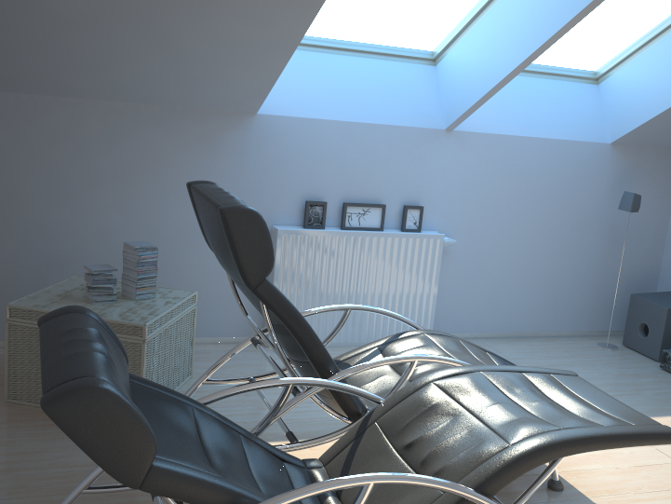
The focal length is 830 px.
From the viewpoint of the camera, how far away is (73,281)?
183 inches

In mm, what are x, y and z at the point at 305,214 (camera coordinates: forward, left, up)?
(5389, 193, 242)

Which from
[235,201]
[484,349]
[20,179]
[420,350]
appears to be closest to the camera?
[235,201]

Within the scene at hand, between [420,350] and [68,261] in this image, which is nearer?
[420,350]

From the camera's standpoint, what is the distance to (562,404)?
9.67 ft

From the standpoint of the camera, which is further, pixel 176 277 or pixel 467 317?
pixel 467 317

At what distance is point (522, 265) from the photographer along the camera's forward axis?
20.0ft

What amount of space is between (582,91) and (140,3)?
3598mm

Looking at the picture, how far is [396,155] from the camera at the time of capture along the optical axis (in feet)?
18.3

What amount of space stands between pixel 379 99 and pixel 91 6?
7.13ft

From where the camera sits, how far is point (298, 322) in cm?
321

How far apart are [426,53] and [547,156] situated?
1152 mm

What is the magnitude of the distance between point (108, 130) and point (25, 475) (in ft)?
7.21

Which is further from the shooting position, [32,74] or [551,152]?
[551,152]

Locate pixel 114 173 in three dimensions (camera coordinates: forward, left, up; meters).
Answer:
(4.97, 1.32, 0.47)

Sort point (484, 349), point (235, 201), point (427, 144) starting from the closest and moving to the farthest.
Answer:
point (235, 201) → point (484, 349) → point (427, 144)

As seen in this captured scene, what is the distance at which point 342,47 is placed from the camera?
5554 mm

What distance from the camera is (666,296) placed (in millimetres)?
6163

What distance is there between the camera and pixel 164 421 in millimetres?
2529

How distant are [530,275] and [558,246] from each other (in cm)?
31

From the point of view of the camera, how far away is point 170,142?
5.05m

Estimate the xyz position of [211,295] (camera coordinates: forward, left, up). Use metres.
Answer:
(5.34, 0.80, -0.28)

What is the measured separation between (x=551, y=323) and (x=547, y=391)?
3379 mm
